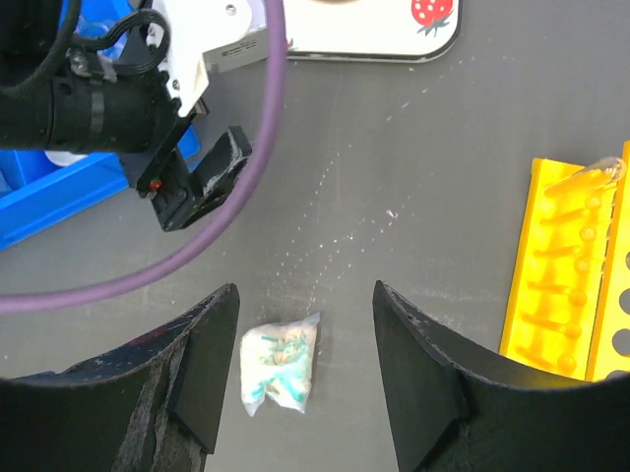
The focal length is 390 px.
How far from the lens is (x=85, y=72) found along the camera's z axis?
200 millimetres

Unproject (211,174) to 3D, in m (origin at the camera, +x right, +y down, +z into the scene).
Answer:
(-0.067, -0.042, 0.249)

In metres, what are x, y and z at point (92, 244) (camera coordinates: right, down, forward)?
(-0.259, 0.006, 0.444)

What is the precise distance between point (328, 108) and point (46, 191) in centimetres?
30.0

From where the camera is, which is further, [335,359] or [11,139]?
[335,359]

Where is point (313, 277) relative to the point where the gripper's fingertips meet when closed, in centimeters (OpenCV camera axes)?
(0.2, 2.1, 26.4)

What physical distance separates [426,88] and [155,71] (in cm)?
30.0

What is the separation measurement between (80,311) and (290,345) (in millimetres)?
251

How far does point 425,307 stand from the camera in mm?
398

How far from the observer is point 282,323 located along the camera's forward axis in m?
0.409

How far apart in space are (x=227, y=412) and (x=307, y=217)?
0.225 m

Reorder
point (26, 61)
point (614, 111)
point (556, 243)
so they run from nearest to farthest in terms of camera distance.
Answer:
point (26, 61)
point (556, 243)
point (614, 111)

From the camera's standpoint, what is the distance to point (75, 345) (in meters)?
0.433

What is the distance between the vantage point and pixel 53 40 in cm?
18.0

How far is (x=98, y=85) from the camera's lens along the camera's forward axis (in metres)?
0.208

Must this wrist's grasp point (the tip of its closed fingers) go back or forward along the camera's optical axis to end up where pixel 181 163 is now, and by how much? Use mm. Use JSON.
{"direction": "forward", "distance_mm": 108}

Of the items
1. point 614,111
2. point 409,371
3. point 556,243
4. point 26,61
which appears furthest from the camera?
point 614,111

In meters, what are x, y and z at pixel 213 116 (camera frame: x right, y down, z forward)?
(-0.118, -0.142, 0.445)

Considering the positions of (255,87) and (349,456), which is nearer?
(349,456)

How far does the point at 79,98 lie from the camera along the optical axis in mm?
201

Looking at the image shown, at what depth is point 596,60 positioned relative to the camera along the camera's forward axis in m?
0.407

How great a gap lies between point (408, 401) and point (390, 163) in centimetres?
34.8

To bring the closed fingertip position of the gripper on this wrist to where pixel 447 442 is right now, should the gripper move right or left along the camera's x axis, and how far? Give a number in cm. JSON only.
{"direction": "right", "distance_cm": 2.8}

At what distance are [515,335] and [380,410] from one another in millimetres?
153

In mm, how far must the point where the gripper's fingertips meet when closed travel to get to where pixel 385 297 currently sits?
34

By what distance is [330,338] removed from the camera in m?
0.405
